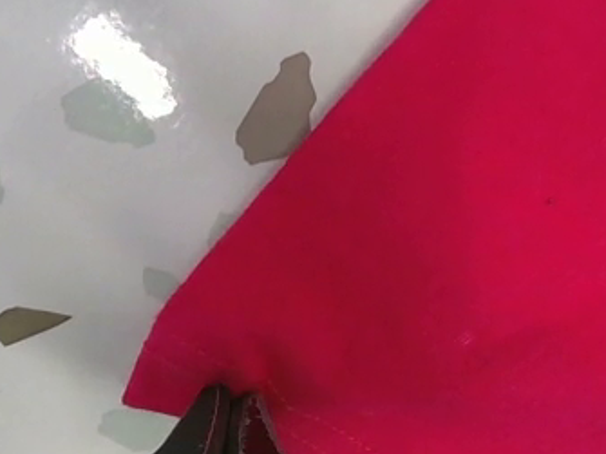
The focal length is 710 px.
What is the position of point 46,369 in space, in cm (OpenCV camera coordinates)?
(-5.5, 3.1, 14.7)

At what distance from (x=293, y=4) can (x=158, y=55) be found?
2.5 centimetres

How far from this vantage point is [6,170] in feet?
0.431

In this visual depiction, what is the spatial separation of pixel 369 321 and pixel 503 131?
0.143ft

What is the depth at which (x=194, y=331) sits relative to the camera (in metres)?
0.142

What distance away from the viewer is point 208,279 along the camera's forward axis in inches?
5.43

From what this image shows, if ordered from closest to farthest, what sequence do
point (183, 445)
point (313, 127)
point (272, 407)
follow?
point (183, 445) → point (313, 127) → point (272, 407)

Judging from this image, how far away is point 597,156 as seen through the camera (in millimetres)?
126

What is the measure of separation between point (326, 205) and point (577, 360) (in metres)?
0.059

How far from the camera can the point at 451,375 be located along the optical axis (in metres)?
0.142

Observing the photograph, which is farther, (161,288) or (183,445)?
(161,288)

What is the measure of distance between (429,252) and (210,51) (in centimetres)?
5.4

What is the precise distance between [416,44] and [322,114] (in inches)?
0.77

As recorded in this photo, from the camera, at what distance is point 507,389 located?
0.143m

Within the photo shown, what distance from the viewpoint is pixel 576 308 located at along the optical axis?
0.449 feet

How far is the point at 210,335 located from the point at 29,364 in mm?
41

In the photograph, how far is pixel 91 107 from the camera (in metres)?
0.127

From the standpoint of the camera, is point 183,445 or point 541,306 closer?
point 183,445

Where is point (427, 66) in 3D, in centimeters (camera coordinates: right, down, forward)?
(2.1, -2.7, 12.3)

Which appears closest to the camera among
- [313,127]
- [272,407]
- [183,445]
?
[183,445]

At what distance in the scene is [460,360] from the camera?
0.141m

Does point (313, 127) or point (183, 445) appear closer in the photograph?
point (183, 445)

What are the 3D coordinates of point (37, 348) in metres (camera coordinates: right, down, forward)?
(-0.056, 0.026, 0.145)
